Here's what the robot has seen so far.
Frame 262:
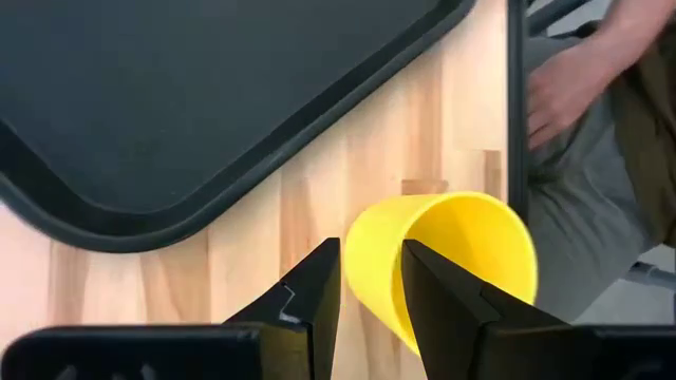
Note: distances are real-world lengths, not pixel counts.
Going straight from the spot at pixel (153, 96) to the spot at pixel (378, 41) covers 178 millimetres.
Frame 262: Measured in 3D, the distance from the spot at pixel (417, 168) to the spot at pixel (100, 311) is 244 millimetres.
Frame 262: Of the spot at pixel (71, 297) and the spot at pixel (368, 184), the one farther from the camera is the spot at pixel (368, 184).
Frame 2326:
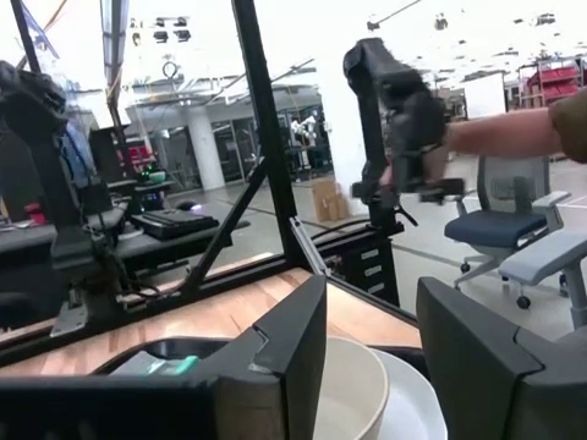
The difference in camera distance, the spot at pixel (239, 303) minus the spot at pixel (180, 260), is -303 millimetres.
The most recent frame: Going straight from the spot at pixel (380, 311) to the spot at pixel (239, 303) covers 261 millimetres.
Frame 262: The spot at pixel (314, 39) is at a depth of 267 millimetres.
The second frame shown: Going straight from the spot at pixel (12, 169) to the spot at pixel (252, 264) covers 937 millimetres.
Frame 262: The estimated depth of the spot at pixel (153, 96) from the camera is 227 millimetres.
